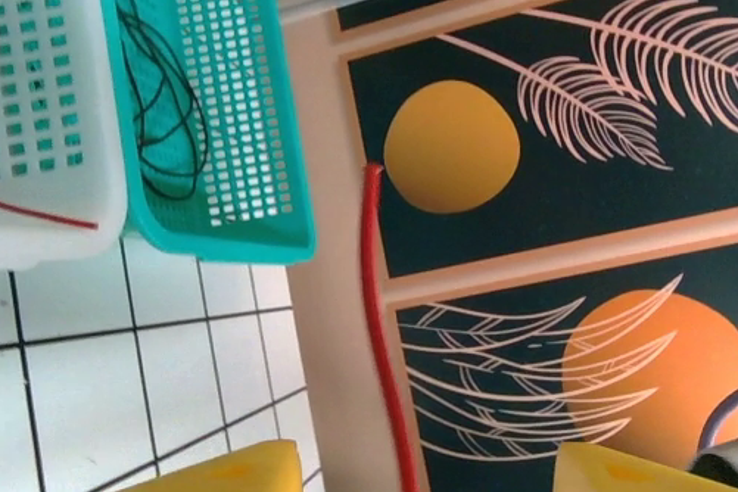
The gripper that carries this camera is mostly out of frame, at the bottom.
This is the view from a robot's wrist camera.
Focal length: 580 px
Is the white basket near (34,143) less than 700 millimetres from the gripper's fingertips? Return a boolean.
true
